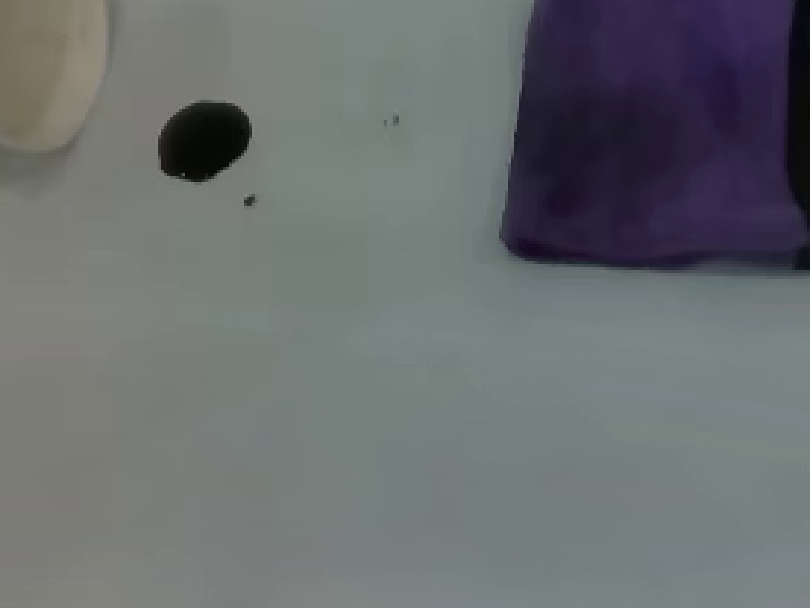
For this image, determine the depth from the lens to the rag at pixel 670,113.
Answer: 586 mm
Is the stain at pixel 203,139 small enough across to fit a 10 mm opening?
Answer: Nope
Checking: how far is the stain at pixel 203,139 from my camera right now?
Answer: 610 mm
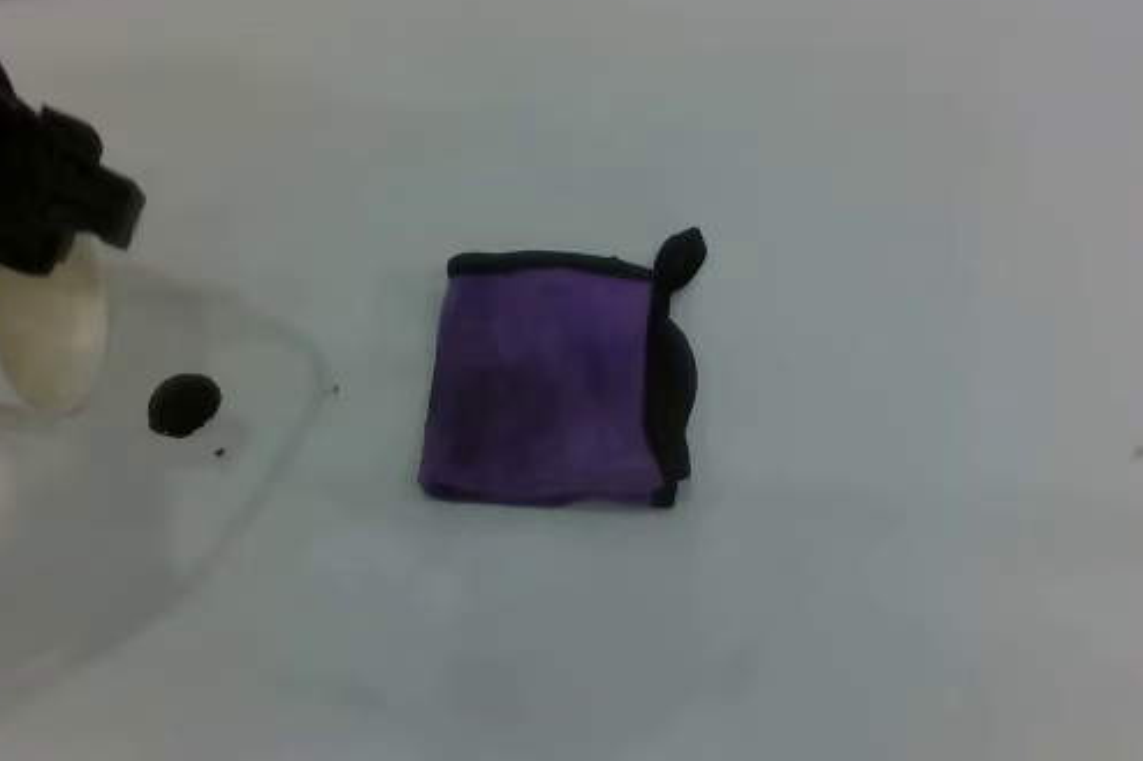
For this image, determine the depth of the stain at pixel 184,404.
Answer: 610 mm
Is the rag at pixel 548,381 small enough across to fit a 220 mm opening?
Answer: Yep
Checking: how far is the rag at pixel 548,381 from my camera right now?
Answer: 586 mm
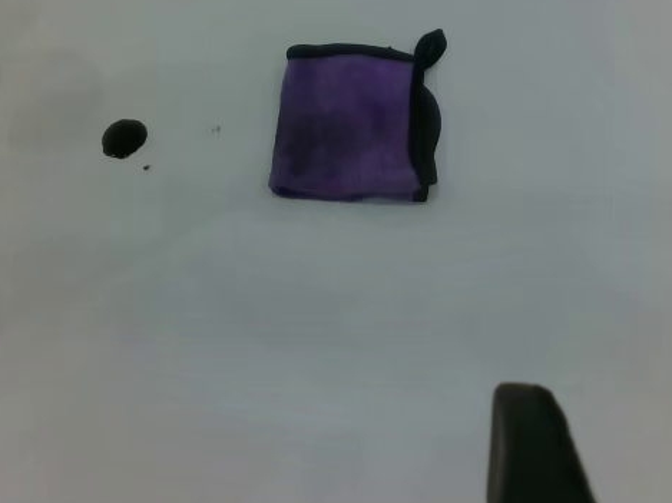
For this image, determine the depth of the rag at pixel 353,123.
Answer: 586 mm
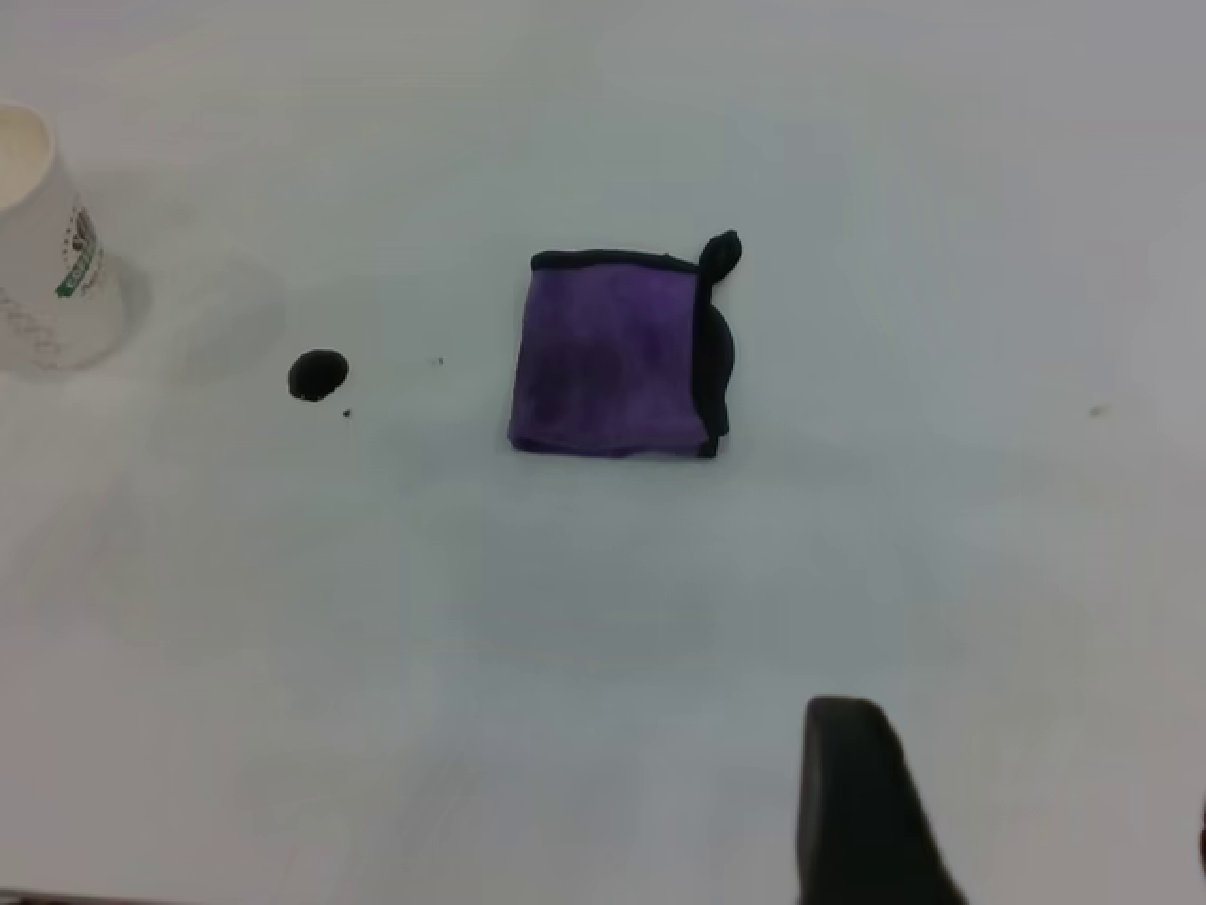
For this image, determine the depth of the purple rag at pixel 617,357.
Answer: 585 mm
